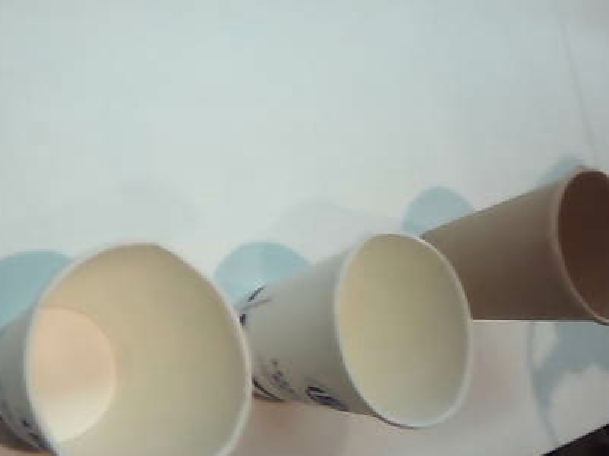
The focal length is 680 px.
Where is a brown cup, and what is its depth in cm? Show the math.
Position in the image: (552, 252)
Endpoints: (515, 197), (566, 318)
Apparent size = sqrt((566 - 515)**2 + (318 - 197)**2) = 131 px
Actual size ~ 6.1 cm
Distance = focal length * actual size / apparent size = 680 * 6.1 / 131 = 31.7 cm
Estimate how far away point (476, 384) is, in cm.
39.9
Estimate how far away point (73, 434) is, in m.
0.270
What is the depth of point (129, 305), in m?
0.260
